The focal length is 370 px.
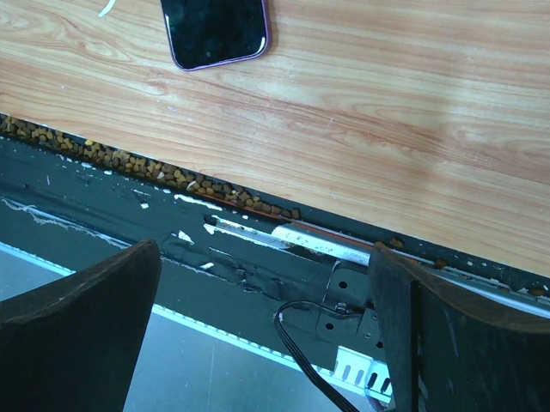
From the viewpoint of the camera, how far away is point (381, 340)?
0.921ft

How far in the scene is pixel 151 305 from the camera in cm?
14.0

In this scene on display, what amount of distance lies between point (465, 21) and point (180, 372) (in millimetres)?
377

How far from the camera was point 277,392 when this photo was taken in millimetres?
338

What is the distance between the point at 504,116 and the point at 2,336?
9.66 inches

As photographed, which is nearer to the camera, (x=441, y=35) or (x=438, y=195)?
(x=441, y=35)

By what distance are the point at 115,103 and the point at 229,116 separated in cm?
9.9

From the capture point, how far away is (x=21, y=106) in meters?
0.321

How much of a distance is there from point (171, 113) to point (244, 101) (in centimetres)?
6.1

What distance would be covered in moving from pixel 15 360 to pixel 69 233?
31.9 cm

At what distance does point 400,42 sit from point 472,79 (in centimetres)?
4.7

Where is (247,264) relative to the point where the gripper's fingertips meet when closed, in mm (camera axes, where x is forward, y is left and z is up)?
(154, 17, -31)

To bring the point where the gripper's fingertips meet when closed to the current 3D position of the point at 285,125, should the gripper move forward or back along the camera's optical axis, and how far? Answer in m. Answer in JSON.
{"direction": "forward", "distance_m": 0.104}

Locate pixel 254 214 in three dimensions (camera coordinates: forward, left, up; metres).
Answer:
(0.292, 0.016, -0.006)

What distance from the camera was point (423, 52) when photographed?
0.214 m

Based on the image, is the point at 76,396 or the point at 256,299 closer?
the point at 76,396

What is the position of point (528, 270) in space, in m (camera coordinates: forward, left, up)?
(0.236, -0.165, -0.042)

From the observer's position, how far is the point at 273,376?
1.093ft

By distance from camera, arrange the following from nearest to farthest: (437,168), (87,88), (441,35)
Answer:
(441,35) → (437,168) → (87,88)

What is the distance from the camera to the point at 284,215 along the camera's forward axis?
0.949 feet

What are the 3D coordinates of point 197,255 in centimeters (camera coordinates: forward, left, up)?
(31.6, 6.6, -4.2)

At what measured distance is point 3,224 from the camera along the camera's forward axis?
1.237ft

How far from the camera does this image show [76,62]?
0.288 m

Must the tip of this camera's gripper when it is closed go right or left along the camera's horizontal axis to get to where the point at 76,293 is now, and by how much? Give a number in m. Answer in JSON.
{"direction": "left", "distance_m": 0.044}

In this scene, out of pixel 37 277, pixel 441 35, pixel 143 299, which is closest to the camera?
pixel 143 299

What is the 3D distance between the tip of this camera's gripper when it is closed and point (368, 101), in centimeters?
13.3
